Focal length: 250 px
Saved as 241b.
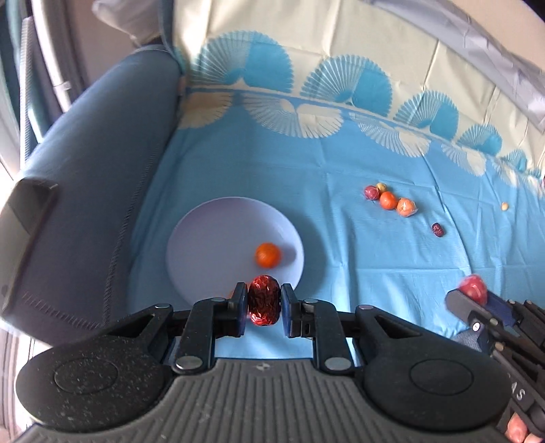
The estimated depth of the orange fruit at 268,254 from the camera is thirty-five centimetres.
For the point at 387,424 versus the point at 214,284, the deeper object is the point at 214,284.
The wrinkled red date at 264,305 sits thirteen centimetres from the camera.
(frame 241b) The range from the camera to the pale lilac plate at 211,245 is thirty-eight centimetres.
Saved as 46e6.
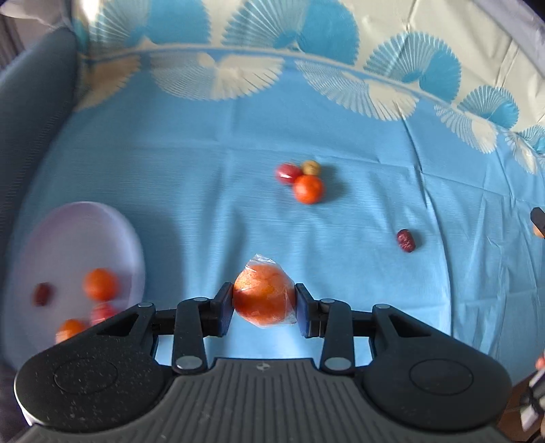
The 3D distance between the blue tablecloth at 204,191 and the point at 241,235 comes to eight centimetres.
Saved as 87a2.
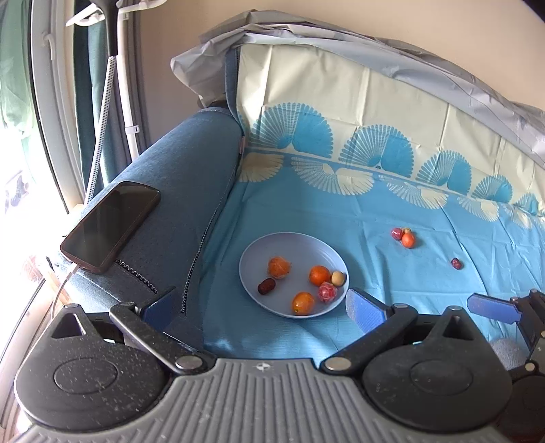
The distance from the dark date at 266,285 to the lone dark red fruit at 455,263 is forty-six centimetres.
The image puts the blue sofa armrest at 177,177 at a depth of forty-one centimetres.
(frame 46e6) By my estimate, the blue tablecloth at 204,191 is thirty-one centimetres from the camera.
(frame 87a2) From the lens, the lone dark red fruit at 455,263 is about forty-eight centimetres away.
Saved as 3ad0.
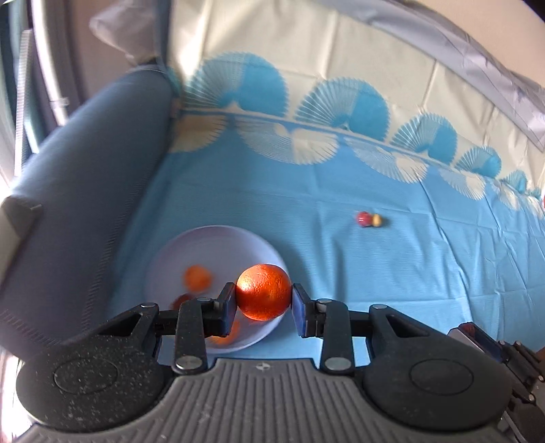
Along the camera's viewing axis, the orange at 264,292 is thirteen centimetres out.
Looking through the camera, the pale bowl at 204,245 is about thirty-eight centimetres away.
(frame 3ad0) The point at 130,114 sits forty centimetres from the camera.
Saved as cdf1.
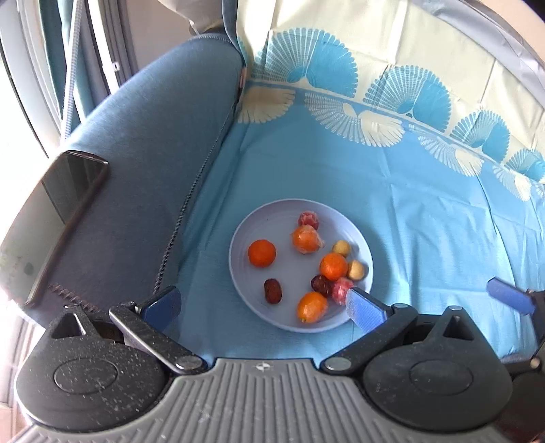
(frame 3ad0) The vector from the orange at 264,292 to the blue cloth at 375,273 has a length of thirty-three centimetres.
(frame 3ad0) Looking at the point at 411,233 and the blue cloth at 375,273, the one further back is the point at 411,233.
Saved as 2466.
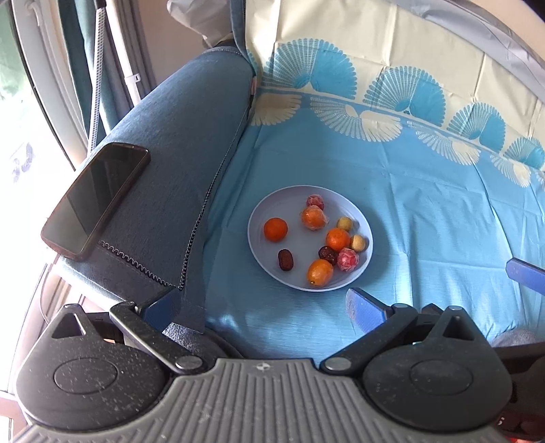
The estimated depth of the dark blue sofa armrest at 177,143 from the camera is thirty-three centimetres.
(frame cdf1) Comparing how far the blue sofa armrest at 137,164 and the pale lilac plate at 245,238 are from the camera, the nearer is the blue sofa armrest.
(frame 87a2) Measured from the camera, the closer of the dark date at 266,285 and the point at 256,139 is the dark date at 266,285.
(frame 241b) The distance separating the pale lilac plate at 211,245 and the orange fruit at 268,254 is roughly nine centimetres.
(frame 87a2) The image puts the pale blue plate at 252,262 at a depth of forty-five centimetres.
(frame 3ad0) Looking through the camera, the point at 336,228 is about forty-six centimetres away.
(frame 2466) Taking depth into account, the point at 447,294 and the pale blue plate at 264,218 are thirty-four centimetres apart.
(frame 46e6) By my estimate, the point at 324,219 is thirty-one centimetres from the camera.
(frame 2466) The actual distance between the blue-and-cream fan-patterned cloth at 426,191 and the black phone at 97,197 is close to fifty-nine centimetres.
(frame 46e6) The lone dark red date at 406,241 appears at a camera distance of twenty-nine centimetres.
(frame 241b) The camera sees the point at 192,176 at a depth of forty-five centimetres.
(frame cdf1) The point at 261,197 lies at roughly forty centimetres from the camera.
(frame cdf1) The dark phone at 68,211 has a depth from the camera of eighteen centimetres.
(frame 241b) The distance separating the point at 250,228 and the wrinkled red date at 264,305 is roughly twenty-seven centimetres.
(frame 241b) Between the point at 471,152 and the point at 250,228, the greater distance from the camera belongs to the point at 471,152.
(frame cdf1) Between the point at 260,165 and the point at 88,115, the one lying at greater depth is the point at 88,115.
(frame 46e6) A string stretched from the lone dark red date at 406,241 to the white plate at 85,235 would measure forty centimetres.
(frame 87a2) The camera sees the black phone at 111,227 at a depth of twenty-eight centimetres.
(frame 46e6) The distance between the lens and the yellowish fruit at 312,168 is thirty-one centimetres.
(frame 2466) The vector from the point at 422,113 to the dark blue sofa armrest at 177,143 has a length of sixty-eight centimetres.
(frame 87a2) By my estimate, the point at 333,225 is fifty-eight centimetres from the camera.
